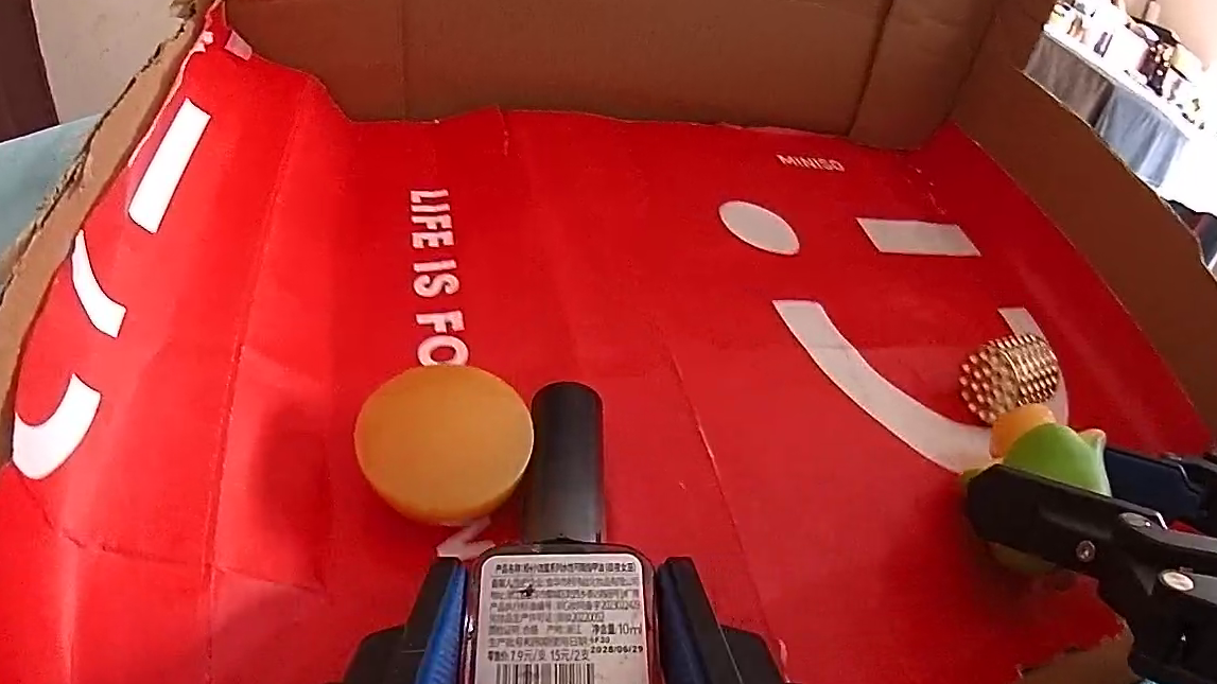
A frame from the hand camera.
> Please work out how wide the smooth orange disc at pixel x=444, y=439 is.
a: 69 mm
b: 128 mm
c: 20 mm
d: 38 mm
d
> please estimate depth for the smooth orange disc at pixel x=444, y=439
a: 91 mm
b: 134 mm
b
